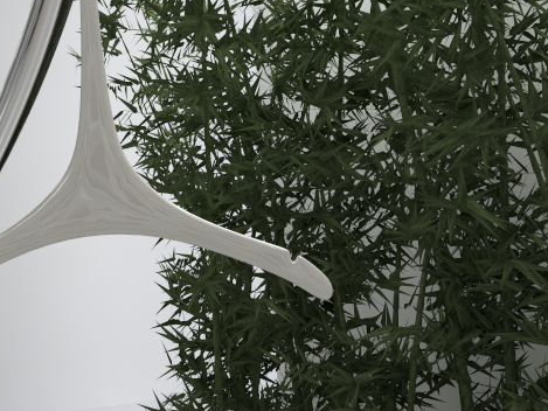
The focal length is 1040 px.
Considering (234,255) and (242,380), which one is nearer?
(234,255)

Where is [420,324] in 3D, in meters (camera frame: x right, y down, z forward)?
(0.43, 0.35, 3.12)

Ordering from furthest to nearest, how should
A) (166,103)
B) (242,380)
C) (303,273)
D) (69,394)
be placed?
(69,394), (166,103), (242,380), (303,273)

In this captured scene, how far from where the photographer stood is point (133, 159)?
343 inches

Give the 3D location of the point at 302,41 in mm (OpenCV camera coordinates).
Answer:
(95, -567, 3597)

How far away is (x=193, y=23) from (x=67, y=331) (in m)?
5.69

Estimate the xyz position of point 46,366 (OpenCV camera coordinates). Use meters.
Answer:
(-1.84, 1.30, 8.25)

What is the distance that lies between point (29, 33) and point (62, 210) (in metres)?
0.73

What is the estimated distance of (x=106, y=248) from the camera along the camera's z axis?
8.55m

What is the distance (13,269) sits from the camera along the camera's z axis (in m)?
8.16

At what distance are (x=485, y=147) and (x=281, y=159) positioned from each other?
0.87 meters

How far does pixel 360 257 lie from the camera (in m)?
3.32

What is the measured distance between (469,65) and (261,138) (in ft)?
3.25

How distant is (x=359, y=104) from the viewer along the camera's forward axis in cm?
360

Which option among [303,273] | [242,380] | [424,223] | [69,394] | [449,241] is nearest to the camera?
[303,273]

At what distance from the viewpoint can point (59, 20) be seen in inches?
61.6

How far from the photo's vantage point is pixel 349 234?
3357mm

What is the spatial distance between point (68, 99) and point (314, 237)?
5.29m

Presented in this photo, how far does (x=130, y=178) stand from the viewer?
95 cm

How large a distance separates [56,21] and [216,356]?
82.5 inches

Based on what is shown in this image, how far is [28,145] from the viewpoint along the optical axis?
326 inches

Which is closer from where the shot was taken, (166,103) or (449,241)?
(449,241)

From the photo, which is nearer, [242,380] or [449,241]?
[449,241]
